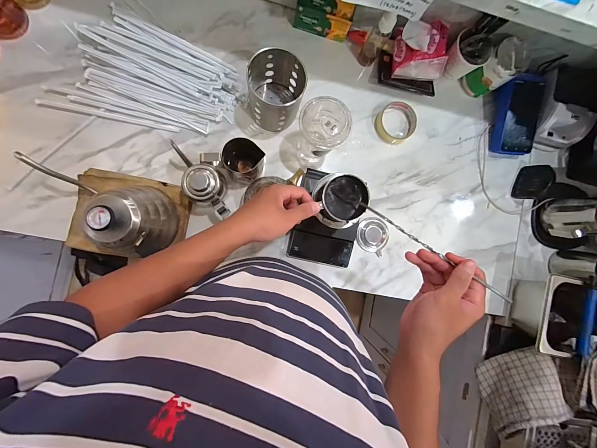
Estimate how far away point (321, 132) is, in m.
0.496
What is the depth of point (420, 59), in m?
0.541
